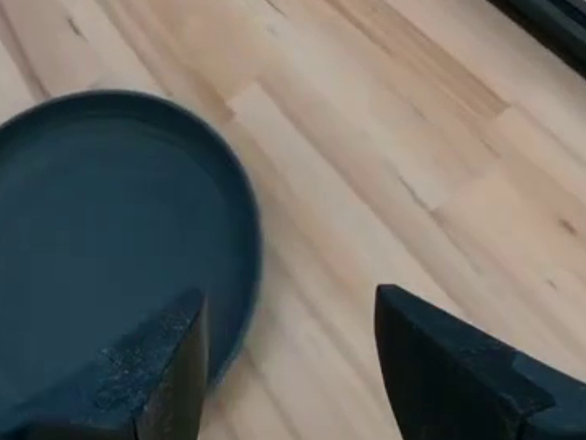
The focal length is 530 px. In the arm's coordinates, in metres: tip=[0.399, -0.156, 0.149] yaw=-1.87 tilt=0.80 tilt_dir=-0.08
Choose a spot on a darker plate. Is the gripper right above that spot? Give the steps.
Darker plate: at (91, 216)
Where the gripper would land: (341, 384)
Offset right in the image ≈ -0.132 m
Offset up in the image ≈ 0.091 m
Image right, in the arm's axes = (cos(yaw), sin(yaw)) = (cos(-1.87), sin(-1.87)) = (-0.295, -0.956)
Image up, in the arm's axes = (-sin(yaw), cos(yaw)) = (0.956, -0.295)
Move = offset right * image right + offset up * image up = -0.132 * (-0.295, -0.956) + 0.091 * (0.956, -0.295) = (0.126, 0.099) m
Goal = tip + move = (0.399, -0.156) + (0.126, 0.099) = (0.525, -0.057) m
Distance to move = sqrt(0.126^2 + 0.099^2) = 0.160 m
Lined up (within 0.02 m)? 0.160 >= 0.02, so no
